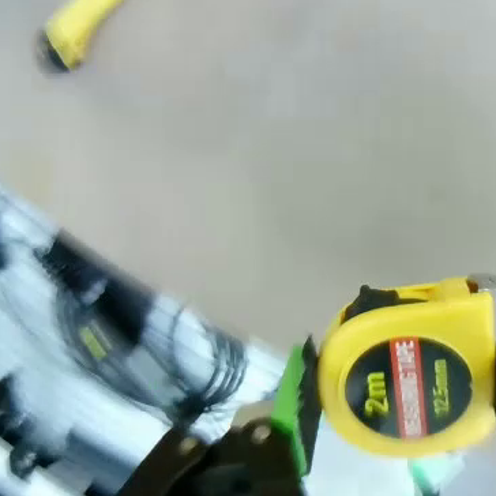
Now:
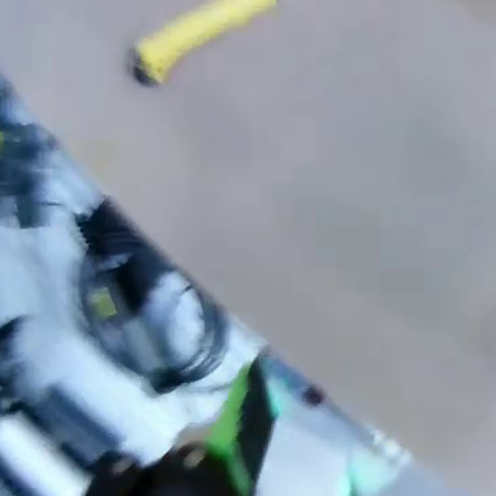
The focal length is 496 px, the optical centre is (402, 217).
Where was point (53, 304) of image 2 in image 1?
[45, 348]
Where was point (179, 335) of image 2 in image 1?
[190, 357]
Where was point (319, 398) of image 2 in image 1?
hidden
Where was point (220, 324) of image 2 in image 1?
[231, 337]
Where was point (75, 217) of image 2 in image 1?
[34, 252]
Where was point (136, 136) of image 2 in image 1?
[70, 142]
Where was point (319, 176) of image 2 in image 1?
[320, 142]
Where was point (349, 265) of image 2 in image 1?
[383, 253]
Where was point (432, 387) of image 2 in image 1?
out of view
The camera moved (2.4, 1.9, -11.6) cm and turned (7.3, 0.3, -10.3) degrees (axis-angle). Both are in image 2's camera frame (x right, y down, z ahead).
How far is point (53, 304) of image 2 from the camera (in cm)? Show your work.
Same point in image 1: (45, 348)
Lens distortion: too large to triangulate
Estimated depth ≈ 60.5 cm
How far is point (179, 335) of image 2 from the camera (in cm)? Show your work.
Same point in image 1: (190, 357)
Lens distortion: too large to triangulate
Estimated depth ≈ 60.4 cm
